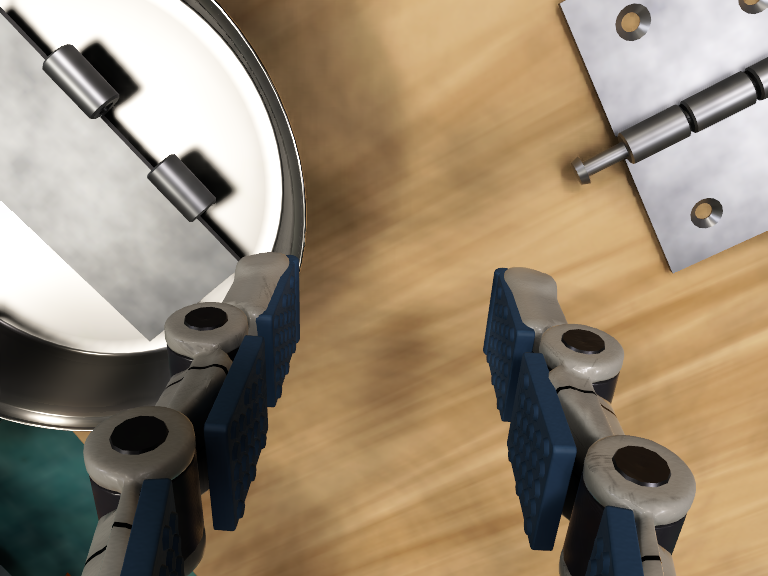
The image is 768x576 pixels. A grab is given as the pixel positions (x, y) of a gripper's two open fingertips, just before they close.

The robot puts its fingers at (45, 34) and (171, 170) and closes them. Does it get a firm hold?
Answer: No

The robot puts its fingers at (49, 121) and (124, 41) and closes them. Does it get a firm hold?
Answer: Yes

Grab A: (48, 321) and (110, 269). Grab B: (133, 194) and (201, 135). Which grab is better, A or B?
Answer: B

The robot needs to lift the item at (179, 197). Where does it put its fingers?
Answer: [[149, 221], [224, 148]]

